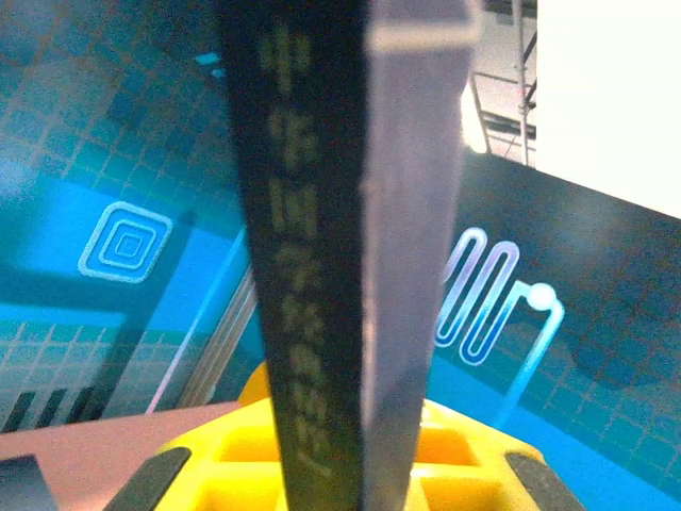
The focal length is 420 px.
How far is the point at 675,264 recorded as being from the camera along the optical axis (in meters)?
0.559

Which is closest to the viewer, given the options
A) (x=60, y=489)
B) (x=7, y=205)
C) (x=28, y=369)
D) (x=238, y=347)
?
(x=60, y=489)

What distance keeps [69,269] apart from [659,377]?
31.25 inches

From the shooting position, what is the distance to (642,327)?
0.561m

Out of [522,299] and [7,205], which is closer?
[7,205]

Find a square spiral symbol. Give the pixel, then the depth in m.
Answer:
(126,243), 0.590 m

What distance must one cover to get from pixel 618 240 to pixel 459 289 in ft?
0.780

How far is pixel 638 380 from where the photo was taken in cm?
55.2

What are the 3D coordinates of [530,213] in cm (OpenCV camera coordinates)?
(30.0, -6.6, 65.1)

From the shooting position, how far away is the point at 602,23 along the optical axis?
1.875m

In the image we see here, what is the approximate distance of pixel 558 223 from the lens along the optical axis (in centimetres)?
63.2

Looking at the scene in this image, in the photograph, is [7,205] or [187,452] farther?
[7,205]

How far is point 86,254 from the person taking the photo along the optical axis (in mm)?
551

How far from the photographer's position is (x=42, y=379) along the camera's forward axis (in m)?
0.578

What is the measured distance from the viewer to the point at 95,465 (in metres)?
0.356

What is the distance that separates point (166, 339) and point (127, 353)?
70 millimetres

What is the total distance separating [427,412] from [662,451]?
64.5 cm

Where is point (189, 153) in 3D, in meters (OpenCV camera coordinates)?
(-0.222, -0.149, 0.608)
